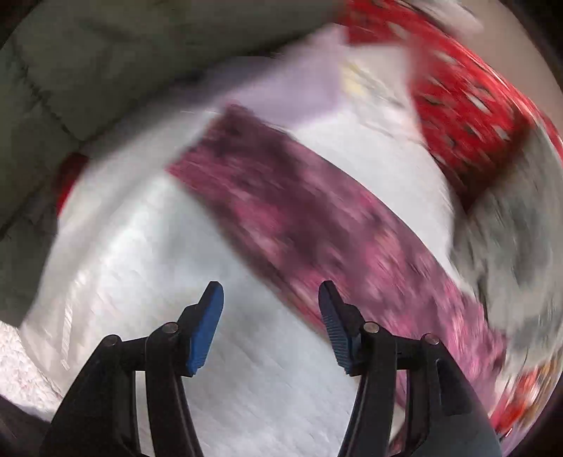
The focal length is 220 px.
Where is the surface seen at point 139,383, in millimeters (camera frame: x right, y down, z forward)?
(-83, 95, 91)

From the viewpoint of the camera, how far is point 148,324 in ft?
0.346

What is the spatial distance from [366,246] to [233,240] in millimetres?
96

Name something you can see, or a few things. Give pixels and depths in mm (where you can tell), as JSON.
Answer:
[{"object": "grey quilted cushion", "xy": [106, 53]}, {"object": "white textured sheet", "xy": [148, 253], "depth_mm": 118}]

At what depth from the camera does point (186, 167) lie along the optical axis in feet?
0.440

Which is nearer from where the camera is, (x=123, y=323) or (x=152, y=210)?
(x=123, y=323)

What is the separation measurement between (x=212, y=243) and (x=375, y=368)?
112mm

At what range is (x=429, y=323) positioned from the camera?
15.3 cm

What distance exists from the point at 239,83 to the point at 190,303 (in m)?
0.203

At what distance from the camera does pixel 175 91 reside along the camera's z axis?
15.6 cm

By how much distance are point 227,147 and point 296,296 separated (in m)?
0.109

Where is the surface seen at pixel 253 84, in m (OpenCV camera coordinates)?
(-0.018, -0.148, 0.183)

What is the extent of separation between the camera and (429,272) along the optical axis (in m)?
0.171

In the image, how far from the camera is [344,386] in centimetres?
12.4

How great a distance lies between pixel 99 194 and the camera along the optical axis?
0.117m

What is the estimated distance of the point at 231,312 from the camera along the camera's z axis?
122mm

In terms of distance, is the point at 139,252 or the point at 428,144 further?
the point at 428,144

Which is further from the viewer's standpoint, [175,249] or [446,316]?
[446,316]
